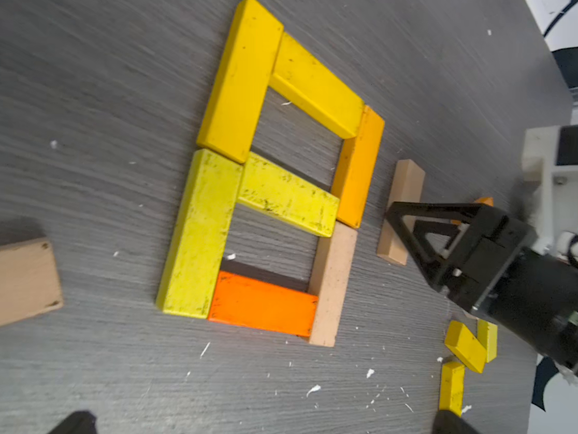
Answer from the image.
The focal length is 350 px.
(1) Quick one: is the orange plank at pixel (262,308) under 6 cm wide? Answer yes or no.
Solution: Yes
